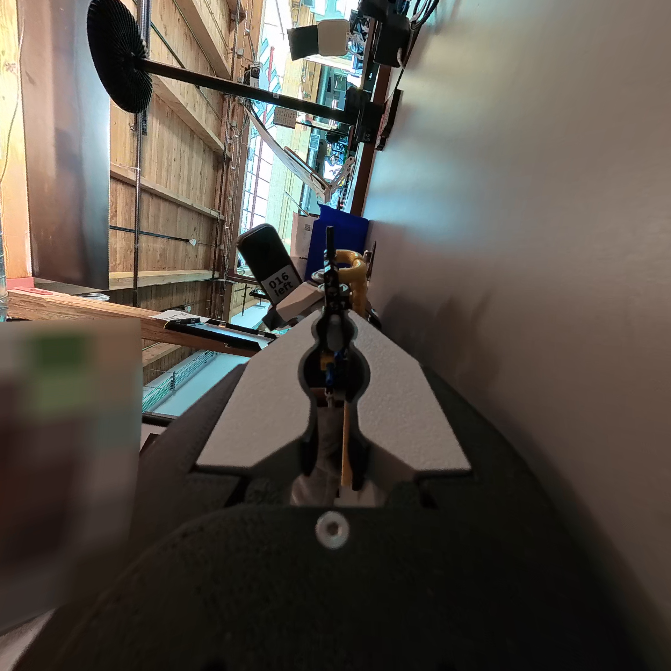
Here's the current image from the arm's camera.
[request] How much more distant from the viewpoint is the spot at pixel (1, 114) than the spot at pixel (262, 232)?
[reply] ~1416 mm
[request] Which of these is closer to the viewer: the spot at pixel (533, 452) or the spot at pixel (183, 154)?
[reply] The spot at pixel (533, 452)
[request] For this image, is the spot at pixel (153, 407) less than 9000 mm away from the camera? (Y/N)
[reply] Y
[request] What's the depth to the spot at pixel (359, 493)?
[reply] ~245 mm
